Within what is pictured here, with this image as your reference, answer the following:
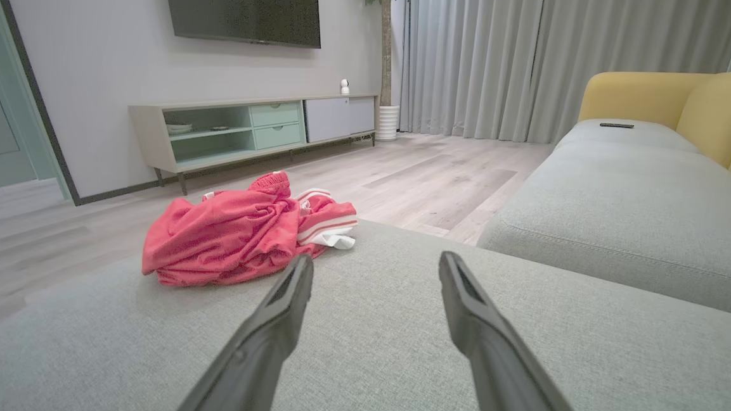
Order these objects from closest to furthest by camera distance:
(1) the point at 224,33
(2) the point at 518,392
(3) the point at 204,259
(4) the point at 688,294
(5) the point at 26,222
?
1. (2) the point at 518,392
2. (3) the point at 204,259
3. (4) the point at 688,294
4. (5) the point at 26,222
5. (1) the point at 224,33

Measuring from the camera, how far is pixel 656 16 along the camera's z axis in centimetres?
261.8

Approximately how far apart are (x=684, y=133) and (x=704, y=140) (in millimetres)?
529

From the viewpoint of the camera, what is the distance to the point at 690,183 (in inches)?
27.96

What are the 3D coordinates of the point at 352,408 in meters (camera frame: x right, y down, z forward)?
(-0.009, 0.137, 0.198)

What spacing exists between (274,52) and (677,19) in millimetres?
3322

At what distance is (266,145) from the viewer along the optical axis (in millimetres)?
2301

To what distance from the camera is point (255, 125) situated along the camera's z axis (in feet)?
7.215

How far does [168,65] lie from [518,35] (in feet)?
10.308

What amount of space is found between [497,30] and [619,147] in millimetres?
2757

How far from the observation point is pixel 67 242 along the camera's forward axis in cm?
136.0

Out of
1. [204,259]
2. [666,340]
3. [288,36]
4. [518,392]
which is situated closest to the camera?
[518,392]

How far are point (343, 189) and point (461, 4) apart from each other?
9.250 feet

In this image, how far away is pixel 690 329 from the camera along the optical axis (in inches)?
10.07

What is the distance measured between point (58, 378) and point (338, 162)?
2.466 meters

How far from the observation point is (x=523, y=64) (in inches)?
129.67

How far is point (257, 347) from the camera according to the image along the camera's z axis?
69mm

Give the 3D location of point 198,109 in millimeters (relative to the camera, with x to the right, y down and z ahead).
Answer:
(-977, -559, 1897)

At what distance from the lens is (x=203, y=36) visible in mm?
2090

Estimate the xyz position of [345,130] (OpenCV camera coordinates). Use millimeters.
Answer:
(-182, -674, 2914)

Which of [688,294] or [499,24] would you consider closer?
[688,294]
